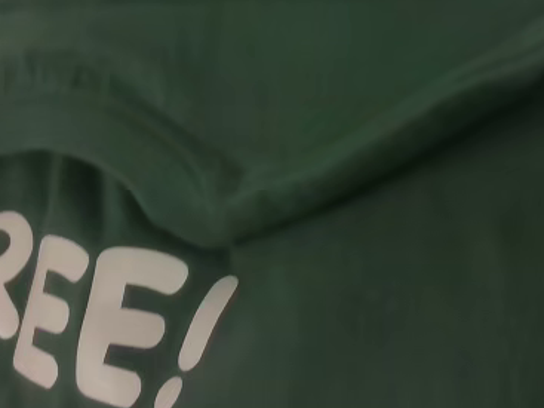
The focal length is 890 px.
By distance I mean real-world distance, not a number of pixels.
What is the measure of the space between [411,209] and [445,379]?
0.173ft

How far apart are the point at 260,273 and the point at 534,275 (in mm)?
95

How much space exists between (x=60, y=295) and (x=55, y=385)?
33mm

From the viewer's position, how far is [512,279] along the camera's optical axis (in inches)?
10.01

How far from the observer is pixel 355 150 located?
0.296m

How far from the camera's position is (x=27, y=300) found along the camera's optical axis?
1.204 ft

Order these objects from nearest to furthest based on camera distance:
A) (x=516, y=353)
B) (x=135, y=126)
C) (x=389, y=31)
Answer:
(x=516, y=353) < (x=389, y=31) < (x=135, y=126)

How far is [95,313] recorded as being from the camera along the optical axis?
1.106ft

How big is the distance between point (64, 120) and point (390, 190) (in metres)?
0.146

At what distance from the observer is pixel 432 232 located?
272mm

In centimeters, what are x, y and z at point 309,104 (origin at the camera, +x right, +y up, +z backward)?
(1.3, 3.5, -31.3)

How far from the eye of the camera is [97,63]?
37.5 centimetres

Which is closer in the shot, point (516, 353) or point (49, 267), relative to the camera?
point (516, 353)

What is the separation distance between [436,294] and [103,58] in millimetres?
183

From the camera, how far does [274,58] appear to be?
0.328m

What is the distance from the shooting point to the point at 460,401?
25.4 cm

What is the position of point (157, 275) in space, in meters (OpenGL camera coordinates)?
(-0.041, -0.026, -0.329)

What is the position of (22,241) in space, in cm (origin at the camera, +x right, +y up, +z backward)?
(-10.3, -1.5, -37.9)

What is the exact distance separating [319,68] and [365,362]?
0.105 metres

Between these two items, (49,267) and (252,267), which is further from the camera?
(49,267)

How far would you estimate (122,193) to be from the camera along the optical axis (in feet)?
1.160

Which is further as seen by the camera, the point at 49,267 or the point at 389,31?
the point at 49,267

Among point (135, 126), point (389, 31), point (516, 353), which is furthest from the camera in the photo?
point (135, 126)
